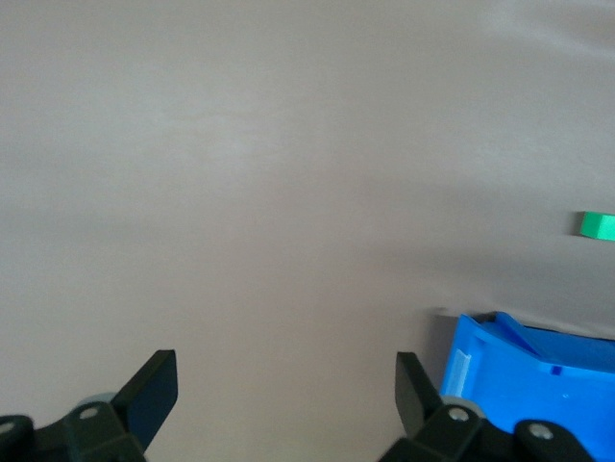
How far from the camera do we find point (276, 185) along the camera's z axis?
55.8cm

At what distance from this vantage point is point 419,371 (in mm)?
133

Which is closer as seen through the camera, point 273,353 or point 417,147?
point 417,147

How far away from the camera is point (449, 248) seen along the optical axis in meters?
0.555

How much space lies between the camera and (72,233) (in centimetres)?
59.8

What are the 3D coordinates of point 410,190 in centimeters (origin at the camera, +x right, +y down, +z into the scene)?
(14.6, -6.5, 54.3)

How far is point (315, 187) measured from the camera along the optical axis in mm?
554

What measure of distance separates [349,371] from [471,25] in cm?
53.6

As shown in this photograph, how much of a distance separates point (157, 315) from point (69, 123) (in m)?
0.327

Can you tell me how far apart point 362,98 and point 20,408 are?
2.607ft

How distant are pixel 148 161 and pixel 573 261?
2.142ft

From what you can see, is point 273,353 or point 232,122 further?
point 273,353

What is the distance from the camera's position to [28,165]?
0.582 metres

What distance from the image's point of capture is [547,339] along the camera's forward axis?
0.511 metres

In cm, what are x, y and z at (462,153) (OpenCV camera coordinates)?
(21.7, -11.6, 52.8)

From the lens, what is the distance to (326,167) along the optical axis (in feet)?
1.795

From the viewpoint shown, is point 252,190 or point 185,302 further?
point 185,302

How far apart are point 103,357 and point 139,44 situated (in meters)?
0.508

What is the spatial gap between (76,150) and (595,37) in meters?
0.752

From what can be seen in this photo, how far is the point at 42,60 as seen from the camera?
0.549 metres

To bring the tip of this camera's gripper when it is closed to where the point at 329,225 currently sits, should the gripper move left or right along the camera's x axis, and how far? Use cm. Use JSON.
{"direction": "right", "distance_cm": 3.9}

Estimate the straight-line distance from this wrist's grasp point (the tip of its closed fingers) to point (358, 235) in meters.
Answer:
0.411

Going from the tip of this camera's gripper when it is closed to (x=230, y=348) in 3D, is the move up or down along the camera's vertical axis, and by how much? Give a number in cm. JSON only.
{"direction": "down", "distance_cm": 12.5}

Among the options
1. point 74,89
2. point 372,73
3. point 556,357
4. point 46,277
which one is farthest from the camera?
point 46,277

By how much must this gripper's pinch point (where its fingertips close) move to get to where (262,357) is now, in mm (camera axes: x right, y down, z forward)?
(-68, 139, 448)

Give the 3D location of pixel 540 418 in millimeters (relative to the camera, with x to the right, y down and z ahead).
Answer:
(372, 296, 597)

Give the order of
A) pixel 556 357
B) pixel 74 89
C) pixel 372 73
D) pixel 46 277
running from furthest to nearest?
pixel 46 277 > pixel 74 89 > pixel 372 73 > pixel 556 357
